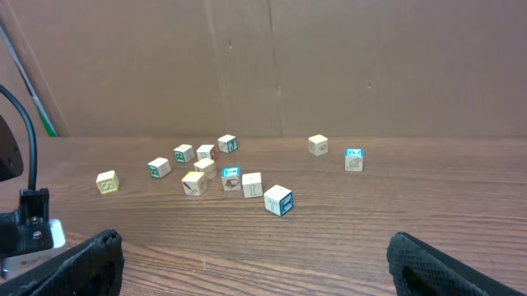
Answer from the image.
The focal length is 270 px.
Input: After the pale cube @ <107, 181> and the white cube @ <251, 179> trade places, the pale cube @ <107, 181> ends up on which side of where it started in the image, left or right?
Output: Right.
Input: If we keep only the pixel columns to the right of the pale cube @ <107, 181>'s center, is the white cube @ <251, 179>'s center kept?
Output: Yes.
